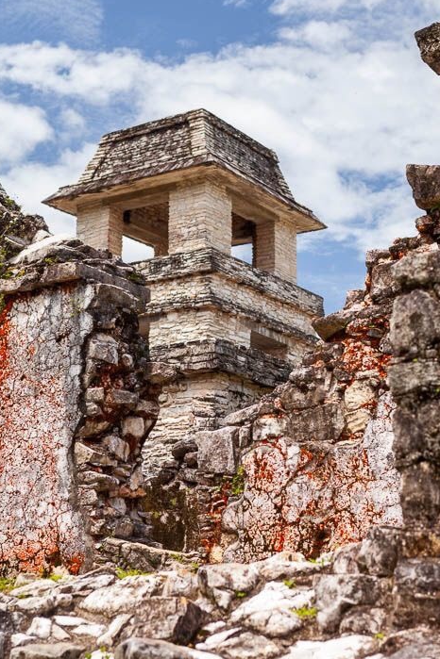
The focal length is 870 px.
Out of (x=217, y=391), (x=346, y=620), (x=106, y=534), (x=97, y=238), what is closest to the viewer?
(x=346, y=620)

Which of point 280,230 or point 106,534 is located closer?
point 106,534

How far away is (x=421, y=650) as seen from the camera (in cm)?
298

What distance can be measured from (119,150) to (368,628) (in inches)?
685

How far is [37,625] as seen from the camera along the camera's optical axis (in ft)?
13.3

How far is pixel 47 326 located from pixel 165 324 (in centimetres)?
1047

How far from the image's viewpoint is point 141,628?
3.65 meters

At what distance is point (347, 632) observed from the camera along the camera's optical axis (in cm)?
331

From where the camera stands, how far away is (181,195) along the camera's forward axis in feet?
59.8

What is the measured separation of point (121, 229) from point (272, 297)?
3732mm

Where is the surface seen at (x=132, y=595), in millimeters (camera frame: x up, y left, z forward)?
(-1252, 411, 4109)

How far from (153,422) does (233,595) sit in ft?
11.3

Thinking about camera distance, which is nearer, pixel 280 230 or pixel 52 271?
pixel 52 271

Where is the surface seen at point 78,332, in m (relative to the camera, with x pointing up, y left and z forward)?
(-0.02, 1.09, 6.74)

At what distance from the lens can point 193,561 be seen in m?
6.70

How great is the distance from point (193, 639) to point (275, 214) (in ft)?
54.4

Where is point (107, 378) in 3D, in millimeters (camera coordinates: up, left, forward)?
(-378, 869, 6727)

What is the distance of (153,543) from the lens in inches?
275

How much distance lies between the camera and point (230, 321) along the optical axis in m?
17.5

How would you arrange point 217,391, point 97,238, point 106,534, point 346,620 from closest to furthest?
point 346,620 → point 106,534 → point 217,391 → point 97,238

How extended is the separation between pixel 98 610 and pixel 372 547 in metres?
1.40

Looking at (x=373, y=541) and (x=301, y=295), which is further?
(x=301, y=295)

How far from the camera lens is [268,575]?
3.95 meters
